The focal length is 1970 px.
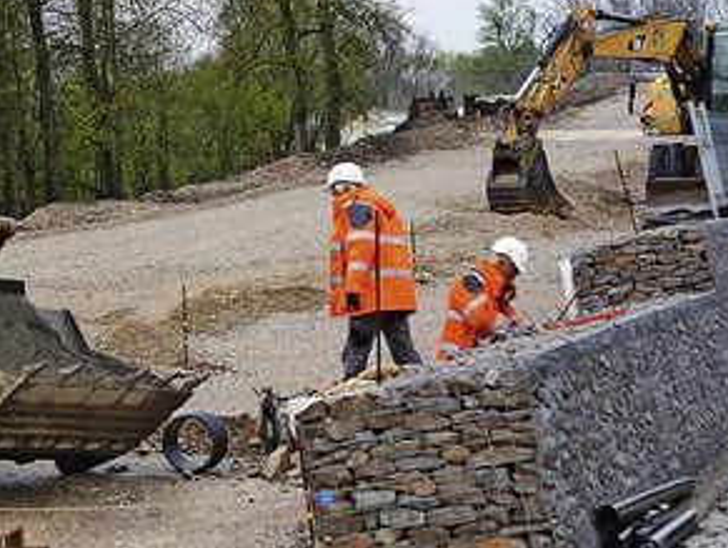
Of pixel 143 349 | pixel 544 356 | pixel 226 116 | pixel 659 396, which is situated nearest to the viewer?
pixel 544 356

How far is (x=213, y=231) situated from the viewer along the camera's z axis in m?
30.4

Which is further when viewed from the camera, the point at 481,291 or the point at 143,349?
the point at 143,349

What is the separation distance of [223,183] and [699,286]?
22.7 meters

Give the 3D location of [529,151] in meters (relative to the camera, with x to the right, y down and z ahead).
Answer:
(2.68, -2.00, 32.22)

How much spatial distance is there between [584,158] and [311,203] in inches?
454

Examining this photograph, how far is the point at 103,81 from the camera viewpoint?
143 feet

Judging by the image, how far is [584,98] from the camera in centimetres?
6202

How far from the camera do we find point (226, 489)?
13.2m

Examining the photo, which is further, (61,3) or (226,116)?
(226,116)

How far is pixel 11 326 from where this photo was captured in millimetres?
12663

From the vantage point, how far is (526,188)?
105 ft

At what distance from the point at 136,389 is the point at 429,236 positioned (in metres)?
16.7

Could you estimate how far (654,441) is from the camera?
12.9 metres

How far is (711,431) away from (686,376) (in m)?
0.81

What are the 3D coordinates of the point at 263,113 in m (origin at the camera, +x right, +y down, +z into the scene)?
(-2.94, -4.71, 57.89)

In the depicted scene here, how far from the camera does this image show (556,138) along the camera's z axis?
49189 millimetres

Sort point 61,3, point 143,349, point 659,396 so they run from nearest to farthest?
1. point 659,396
2. point 143,349
3. point 61,3

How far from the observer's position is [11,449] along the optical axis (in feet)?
39.7

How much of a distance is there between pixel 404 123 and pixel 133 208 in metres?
16.5

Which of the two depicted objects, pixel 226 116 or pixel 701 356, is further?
pixel 226 116

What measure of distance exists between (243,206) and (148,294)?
10461 mm

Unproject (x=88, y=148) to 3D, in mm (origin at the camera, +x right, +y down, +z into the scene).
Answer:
(-6315, -2865, 45050)
